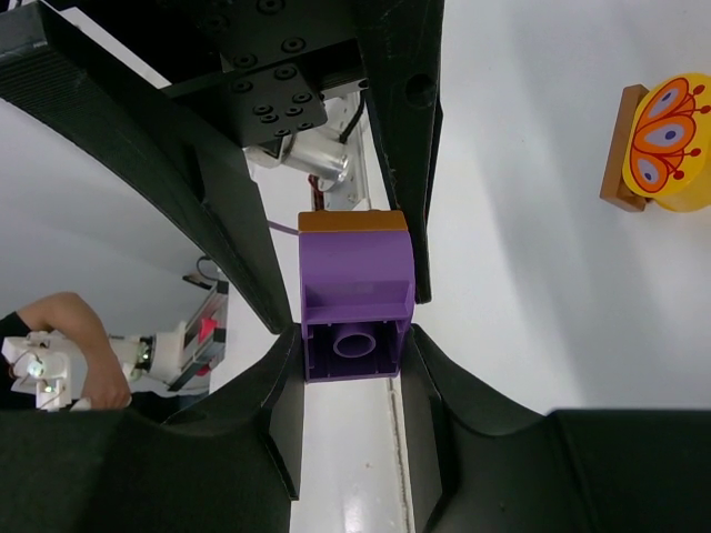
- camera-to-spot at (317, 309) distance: 119 millimeters
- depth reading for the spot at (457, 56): 424 millimeters
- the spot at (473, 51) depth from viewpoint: 404 millimeters
